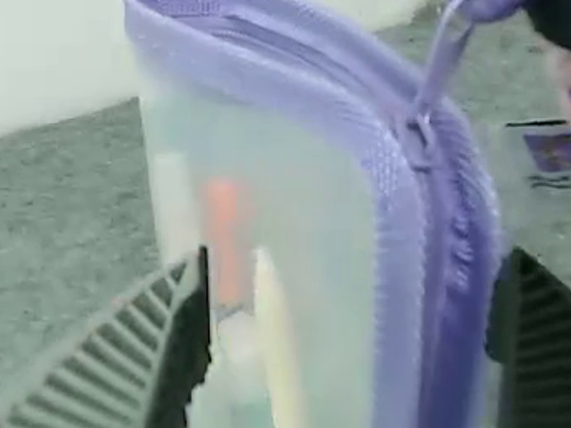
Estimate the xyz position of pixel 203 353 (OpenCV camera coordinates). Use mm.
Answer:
(-13, 23, 125)

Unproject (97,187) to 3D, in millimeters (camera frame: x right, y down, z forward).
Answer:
(-113, -16, 451)

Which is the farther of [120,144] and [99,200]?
[120,144]

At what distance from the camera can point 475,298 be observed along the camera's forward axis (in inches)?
5.60

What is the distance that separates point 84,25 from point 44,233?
0.15 meters

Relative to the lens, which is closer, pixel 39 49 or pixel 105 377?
pixel 105 377

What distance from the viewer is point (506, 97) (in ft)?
1.93

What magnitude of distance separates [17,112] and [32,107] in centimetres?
1.0

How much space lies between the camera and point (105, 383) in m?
0.10

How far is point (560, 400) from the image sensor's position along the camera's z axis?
0.309ft

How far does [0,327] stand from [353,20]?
1.336ft

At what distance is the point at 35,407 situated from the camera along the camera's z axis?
92 millimetres

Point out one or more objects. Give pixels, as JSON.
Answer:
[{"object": "stationery", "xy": [227, 233]}]

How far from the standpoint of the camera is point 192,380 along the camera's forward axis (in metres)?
0.12

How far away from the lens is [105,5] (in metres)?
0.48

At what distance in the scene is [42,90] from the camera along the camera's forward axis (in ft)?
1.60

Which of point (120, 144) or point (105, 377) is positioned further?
point (120, 144)
